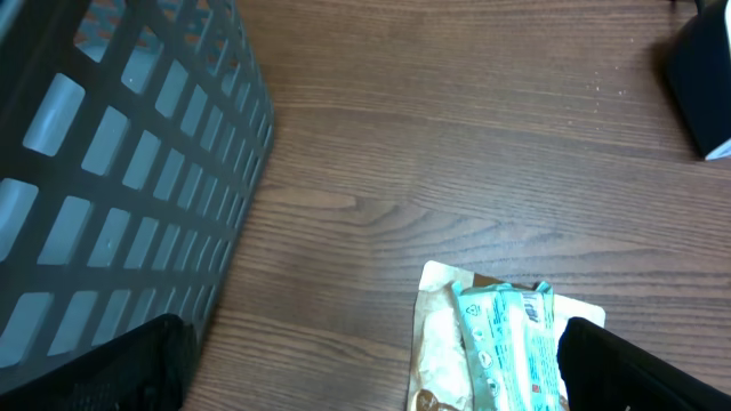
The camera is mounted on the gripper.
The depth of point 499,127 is 35.5 centimetres.
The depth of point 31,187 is 13.1 centimetres.
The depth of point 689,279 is 31.4 centimetres.
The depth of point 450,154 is 35.3 centimetres.
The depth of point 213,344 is 33.2 centimetres.
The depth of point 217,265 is 30.9 centimetres.
